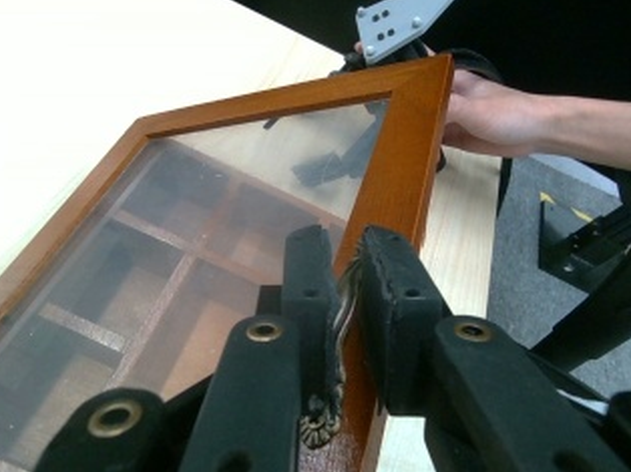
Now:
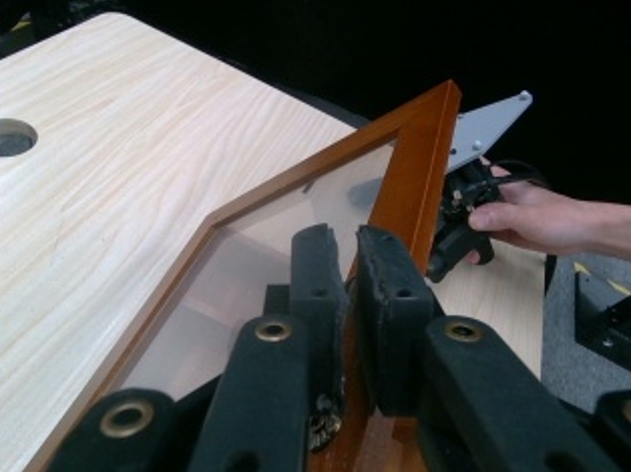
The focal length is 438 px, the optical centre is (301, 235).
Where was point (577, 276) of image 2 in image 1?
[542, 205]
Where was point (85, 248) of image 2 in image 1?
out of view
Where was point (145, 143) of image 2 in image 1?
[51, 44]
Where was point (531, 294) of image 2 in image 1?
[484, 203]
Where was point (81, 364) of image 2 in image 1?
out of view
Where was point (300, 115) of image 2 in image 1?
[236, 17]
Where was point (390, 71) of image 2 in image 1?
out of view
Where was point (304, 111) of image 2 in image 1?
[241, 13]
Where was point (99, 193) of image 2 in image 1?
out of view
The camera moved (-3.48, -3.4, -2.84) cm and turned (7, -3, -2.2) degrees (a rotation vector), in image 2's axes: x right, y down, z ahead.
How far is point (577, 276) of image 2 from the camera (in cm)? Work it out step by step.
Same point in image 1: (542, 205)
Lens distortion: small
With the camera's turn undone = (542, 205) rotated by (-7, 3, 2.2) degrees = (573, 269)
Shift in y = 269 − 276 = -7 px, too small to triangulate
Depth by eye ≈ 161.4 cm
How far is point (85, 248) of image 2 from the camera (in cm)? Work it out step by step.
Same point in image 1: out of view, so can't triangulate
Depth by eye ≈ 33.7 cm
